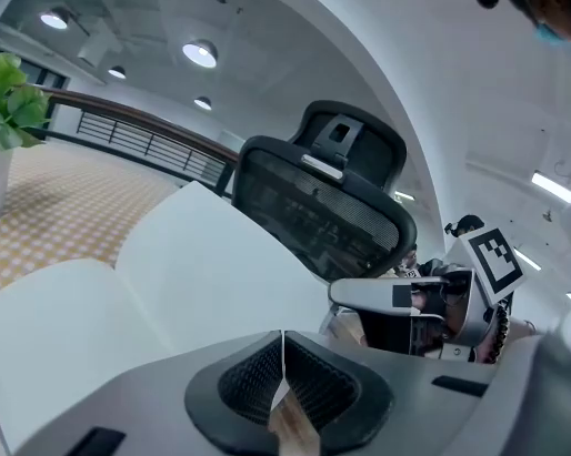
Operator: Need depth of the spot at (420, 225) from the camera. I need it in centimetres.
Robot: 396.4
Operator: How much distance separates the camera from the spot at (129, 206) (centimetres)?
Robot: 26.3
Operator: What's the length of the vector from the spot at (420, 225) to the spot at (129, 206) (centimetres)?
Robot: 547.7
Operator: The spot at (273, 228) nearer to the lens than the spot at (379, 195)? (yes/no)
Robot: No.
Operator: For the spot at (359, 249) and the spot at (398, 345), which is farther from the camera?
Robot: spot at (359, 249)
